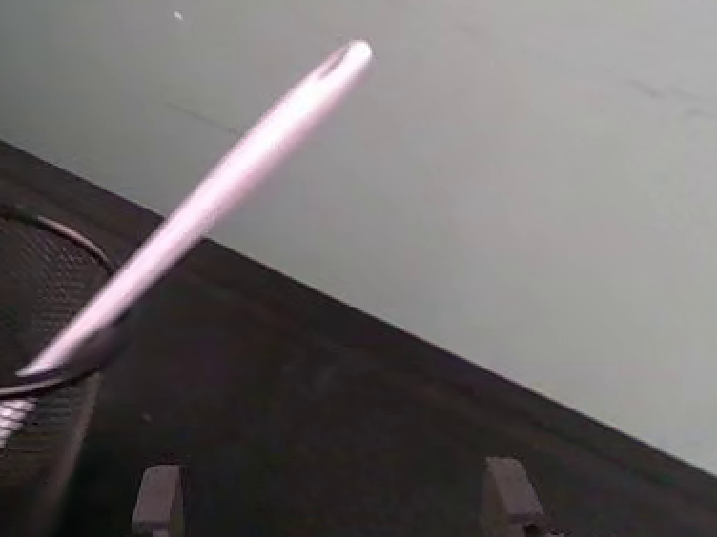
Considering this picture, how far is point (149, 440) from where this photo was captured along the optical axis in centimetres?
31.2

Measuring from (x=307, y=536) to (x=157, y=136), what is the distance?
0.557 metres

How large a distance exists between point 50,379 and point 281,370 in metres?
0.191

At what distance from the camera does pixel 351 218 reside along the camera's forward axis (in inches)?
29.87

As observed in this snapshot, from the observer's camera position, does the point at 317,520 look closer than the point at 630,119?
Yes

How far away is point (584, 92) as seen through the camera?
2.168ft

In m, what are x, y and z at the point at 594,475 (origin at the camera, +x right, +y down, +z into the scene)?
(0.116, 0.103, 0.397)

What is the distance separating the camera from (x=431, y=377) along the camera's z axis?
0.412 metres

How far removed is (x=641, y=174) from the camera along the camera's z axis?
680 millimetres

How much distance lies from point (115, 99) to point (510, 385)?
529 mm

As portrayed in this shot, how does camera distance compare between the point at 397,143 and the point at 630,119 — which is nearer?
the point at 630,119

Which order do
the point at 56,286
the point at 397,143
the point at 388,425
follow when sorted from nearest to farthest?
the point at 56,286, the point at 388,425, the point at 397,143

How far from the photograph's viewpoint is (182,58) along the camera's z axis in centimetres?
72.5

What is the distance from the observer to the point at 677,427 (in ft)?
2.547

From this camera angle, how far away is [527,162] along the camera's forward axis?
0.697m

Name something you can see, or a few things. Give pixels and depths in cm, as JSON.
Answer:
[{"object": "spoon", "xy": [246, 174], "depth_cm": 19.4}]

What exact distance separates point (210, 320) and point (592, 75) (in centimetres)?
43.1

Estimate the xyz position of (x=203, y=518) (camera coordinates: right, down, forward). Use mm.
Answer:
(-61, 97, 294)
